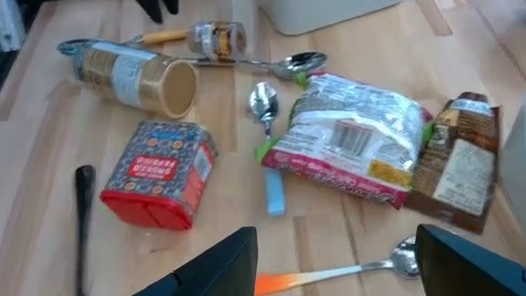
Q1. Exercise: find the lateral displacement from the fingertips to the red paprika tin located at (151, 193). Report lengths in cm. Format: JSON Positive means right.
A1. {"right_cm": -13.1}

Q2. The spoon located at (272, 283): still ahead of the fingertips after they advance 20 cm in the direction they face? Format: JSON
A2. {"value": false}

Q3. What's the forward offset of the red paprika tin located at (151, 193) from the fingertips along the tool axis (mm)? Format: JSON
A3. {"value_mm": 152}

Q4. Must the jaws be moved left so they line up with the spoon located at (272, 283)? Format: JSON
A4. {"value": true}

